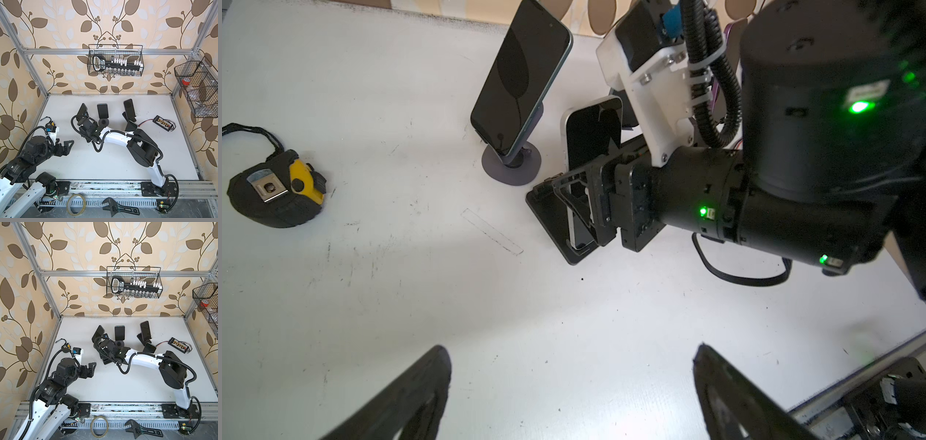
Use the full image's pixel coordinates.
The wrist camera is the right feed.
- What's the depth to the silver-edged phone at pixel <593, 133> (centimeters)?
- It's roughly 22.5 cm from the lens.
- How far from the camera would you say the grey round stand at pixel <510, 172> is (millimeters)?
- That's 357 mm.
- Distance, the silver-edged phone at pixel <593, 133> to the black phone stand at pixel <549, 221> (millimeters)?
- Estimated: 145 mm.
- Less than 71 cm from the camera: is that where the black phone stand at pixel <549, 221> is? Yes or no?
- yes
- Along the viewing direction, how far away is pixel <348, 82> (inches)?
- I'd estimate 13.8 in.
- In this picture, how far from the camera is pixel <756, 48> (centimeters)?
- Depth: 8.5 cm.
